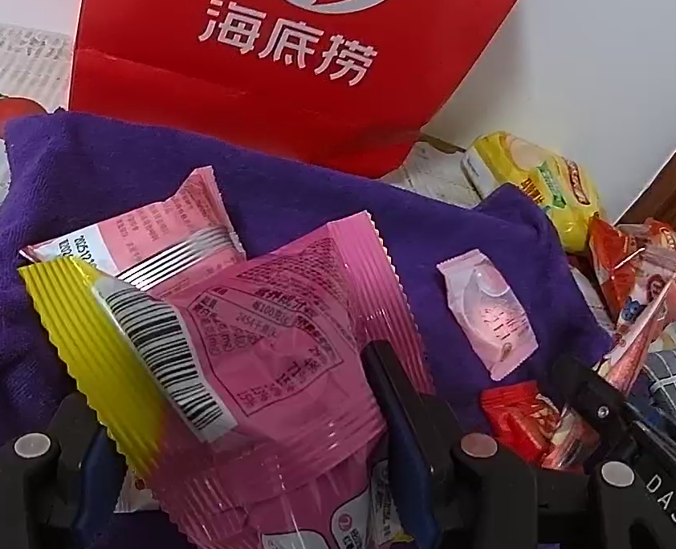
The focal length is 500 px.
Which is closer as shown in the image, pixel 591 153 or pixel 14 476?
pixel 14 476

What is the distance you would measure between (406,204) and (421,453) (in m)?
0.220

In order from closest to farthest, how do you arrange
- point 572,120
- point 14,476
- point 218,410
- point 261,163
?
point 14,476, point 218,410, point 261,163, point 572,120

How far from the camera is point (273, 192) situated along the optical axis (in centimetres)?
25.6

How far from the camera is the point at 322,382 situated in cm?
9.3

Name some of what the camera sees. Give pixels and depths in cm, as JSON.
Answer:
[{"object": "pink snack bag", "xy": [262, 374], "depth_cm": 8.9}, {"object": "purple towel", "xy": [327, 205], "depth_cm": 27.1}, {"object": "small pale pink sachet", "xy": [488, 309], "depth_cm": 28.2}]

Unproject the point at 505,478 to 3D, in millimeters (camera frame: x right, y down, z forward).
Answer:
(29, 35, 75)

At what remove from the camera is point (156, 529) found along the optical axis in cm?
13.6

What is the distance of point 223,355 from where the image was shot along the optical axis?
0.293ft

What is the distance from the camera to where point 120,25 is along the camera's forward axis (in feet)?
0.699

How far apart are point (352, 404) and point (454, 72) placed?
0.241m

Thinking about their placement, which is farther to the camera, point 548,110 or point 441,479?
point 548,110

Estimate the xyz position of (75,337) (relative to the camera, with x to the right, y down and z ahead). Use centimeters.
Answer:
(-4.8, 1.3, 8.1)

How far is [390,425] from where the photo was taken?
0.095m

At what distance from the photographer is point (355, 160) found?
0.321 metres

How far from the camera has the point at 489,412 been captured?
0.791ft

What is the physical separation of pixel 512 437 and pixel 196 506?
0.629 feet

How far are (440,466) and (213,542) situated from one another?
0.145 feet
